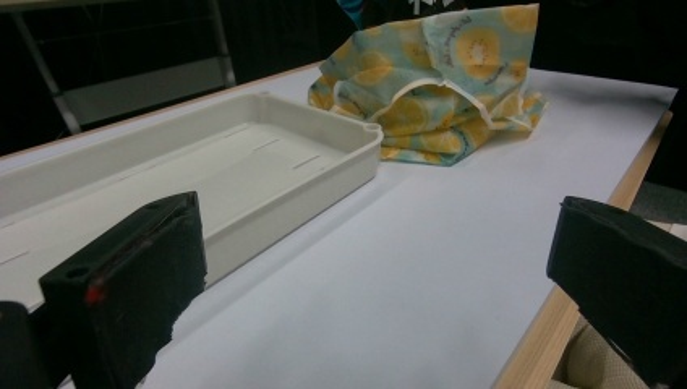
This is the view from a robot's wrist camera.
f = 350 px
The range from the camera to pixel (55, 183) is 0.297 m.
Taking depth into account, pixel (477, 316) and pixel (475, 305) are 0.008 m apart.
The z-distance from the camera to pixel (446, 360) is 0.176 m.
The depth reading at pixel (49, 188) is 0.294 m.
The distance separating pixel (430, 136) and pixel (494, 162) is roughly 0.068 m.
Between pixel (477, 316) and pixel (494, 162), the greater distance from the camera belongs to pixel (494, 162).
